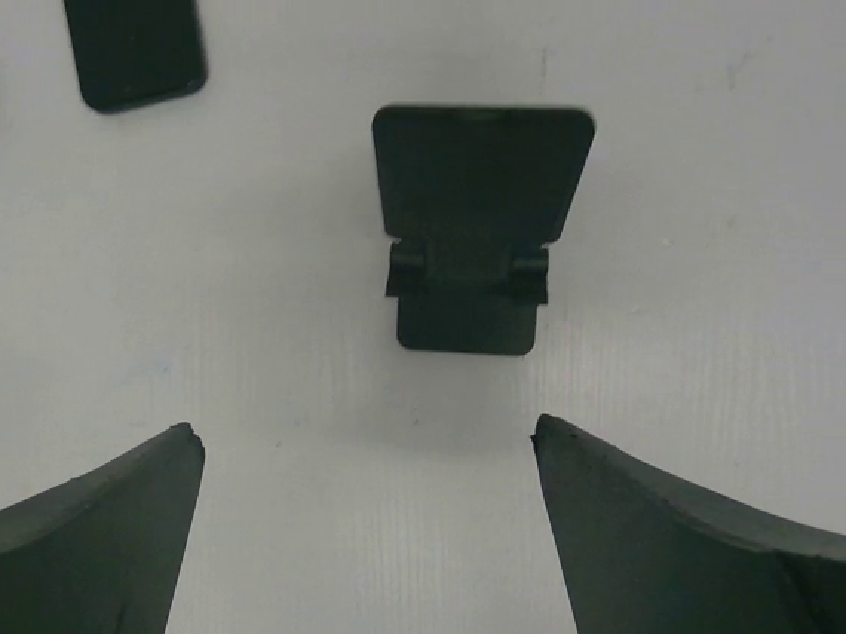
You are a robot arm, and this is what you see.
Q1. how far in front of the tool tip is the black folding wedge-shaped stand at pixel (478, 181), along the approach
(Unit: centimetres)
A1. 9.1

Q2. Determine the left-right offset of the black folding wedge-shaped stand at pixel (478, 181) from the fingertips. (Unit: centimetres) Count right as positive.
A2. +3.7

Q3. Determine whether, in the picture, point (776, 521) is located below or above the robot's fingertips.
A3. below

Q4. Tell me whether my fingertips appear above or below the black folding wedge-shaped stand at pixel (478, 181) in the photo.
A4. below

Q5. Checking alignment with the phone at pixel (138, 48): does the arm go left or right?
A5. left

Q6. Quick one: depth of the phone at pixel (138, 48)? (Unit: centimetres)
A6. 30.8

